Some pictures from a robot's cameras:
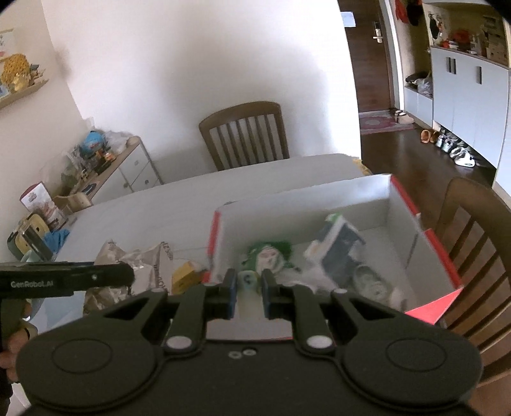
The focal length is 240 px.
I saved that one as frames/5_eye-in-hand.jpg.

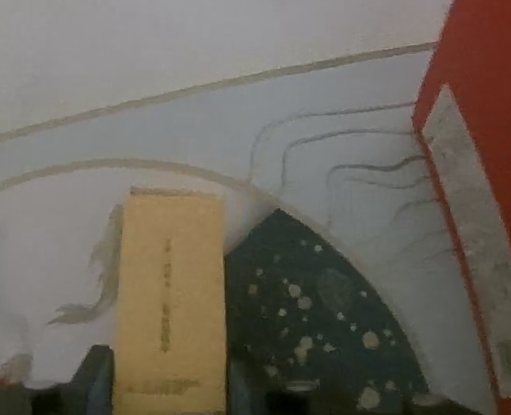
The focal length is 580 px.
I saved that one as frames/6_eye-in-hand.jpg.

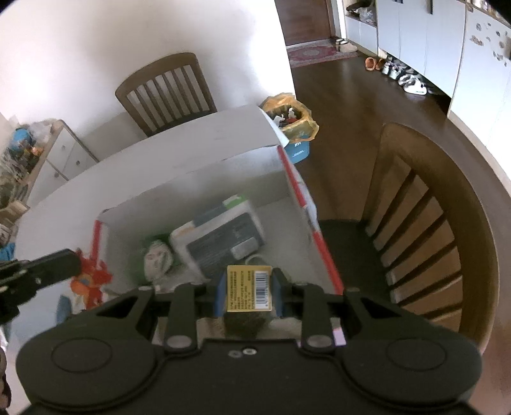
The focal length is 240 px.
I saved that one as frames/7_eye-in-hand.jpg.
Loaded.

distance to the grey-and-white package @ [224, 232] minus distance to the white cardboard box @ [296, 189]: 0.06 m.
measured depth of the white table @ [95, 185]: 0.52 m.
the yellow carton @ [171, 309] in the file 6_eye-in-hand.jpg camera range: 0.14 m.
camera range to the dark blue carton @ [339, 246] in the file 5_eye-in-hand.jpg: 0.32 m.
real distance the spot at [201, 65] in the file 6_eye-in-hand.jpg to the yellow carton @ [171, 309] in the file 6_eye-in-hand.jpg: 0.11 m.
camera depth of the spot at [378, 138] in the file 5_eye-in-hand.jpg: 1.95 m.
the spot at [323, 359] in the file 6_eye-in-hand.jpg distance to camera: 0.19 m.
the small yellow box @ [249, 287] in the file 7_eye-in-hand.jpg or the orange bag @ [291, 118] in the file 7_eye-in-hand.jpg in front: The small yellow box.
